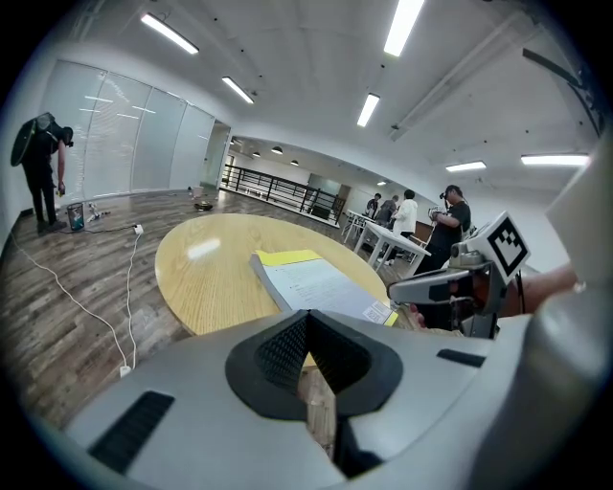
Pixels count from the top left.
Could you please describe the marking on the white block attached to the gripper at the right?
It has a black square marker with a white blocky pattern inside, similar to a fiducial tag.
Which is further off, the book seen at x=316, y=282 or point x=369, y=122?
point x=369, y=122
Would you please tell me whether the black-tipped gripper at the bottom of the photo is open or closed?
Its black fingers appear slightly open at the near side, with a gap between them, while their far tips come together.
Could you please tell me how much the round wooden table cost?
I'm sorry, but the table's price can't be determined from the photo.
